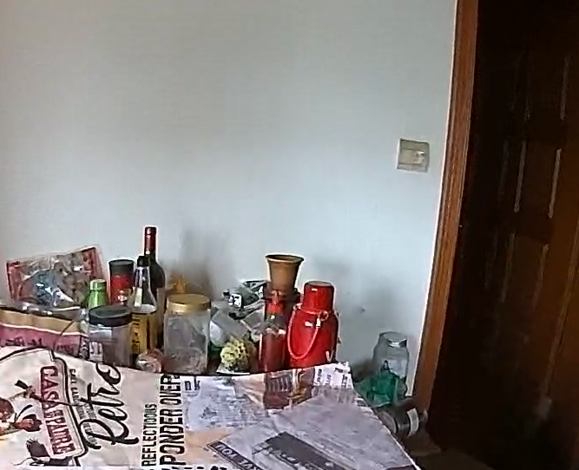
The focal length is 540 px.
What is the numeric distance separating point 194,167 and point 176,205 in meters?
0.102

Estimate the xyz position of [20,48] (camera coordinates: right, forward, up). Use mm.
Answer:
(-659, 1166, 500)

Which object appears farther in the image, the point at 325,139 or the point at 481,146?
the point at 481,146

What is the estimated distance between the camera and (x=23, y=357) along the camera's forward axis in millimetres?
903

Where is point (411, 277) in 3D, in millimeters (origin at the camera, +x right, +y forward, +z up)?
(344, 1490, -116)

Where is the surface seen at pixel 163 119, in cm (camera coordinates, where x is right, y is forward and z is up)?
(-30.5, 127.8, 29.4)

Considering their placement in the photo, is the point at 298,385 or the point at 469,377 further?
the point at 469,377

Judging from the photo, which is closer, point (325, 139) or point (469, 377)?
point (325, 139)

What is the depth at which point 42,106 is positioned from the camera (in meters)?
1.204

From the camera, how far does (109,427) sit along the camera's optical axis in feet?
2.696

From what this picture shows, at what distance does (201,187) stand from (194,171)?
45 mm

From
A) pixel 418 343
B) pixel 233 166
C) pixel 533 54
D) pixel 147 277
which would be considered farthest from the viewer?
pixel 533 54

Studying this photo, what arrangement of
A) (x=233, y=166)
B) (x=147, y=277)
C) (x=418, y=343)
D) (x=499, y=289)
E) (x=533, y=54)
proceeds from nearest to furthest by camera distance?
(x=147, y=277) < (x=233, y=166) < (x=418, y=343) < (x=533, y=54) < (x=499, y=289)

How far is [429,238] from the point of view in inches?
58.16

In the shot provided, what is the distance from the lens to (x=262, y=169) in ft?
4.437

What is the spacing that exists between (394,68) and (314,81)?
22.1 cm

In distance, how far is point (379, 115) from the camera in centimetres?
138.7

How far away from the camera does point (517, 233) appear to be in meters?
2.172

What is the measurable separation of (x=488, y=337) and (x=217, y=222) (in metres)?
1.548

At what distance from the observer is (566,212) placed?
193.2cm

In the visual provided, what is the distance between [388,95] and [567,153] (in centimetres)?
99.2

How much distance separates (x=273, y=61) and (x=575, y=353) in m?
1.550

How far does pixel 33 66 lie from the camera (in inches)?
46.50
